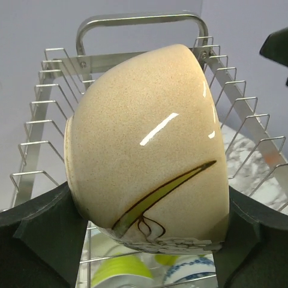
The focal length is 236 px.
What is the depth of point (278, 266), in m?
0.059
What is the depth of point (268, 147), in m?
0.241
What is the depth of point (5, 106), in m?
0.414
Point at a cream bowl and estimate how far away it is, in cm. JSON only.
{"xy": [144, 144], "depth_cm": 8.5}
